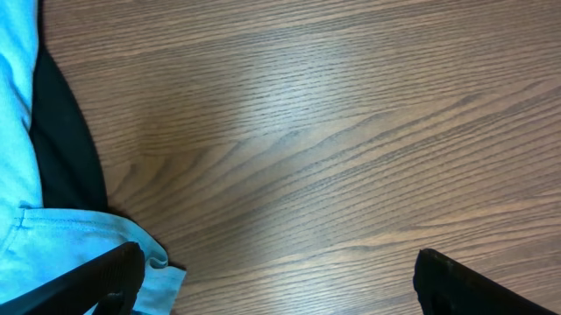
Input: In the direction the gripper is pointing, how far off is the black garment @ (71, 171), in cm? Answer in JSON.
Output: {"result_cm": 13.1}
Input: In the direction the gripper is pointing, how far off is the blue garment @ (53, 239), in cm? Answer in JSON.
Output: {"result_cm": 9.9}
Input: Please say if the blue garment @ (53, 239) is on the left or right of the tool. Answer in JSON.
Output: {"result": "left"}
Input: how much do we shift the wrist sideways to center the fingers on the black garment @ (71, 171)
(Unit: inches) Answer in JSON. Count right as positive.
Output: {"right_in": -6.8}
